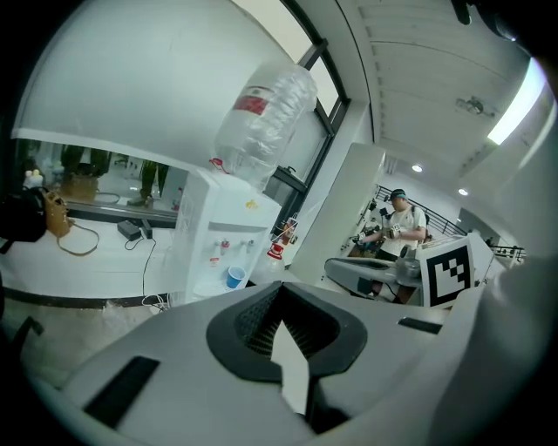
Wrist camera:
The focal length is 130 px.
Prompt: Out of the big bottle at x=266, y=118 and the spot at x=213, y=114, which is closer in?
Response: The big bottle at x=266, y=118.

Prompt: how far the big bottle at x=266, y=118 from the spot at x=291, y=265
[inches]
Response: 66in.

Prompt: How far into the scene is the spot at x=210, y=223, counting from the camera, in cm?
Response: 37cm.

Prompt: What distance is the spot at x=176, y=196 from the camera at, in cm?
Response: 87cm.

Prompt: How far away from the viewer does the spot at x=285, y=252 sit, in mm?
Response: 1578mm.

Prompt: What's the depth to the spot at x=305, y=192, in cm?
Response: 170cm.

